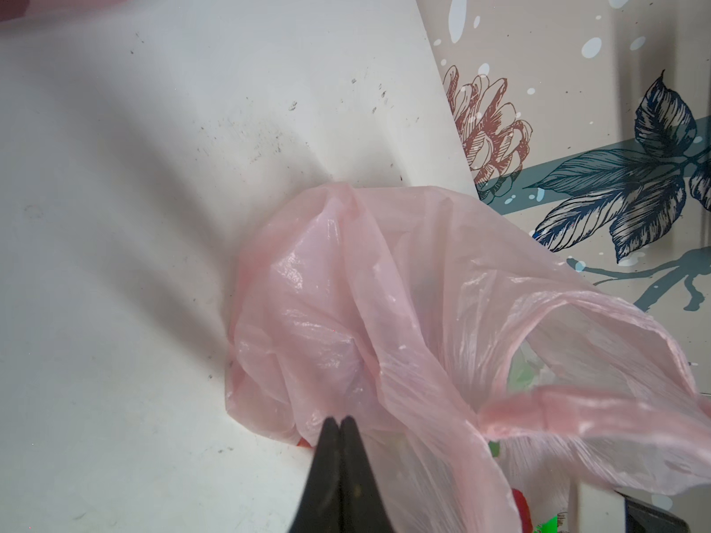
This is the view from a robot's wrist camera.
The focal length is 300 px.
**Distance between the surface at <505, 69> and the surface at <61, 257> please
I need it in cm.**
Looks like 61.7 cm.

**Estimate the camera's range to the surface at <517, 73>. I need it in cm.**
About 50.6 cm.

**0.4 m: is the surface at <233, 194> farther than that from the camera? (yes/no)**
No.

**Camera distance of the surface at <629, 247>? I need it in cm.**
Maybe 62.4 cm.

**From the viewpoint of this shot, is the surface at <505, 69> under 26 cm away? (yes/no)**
No.

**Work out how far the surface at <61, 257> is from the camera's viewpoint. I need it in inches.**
Roughly 5.0 in.

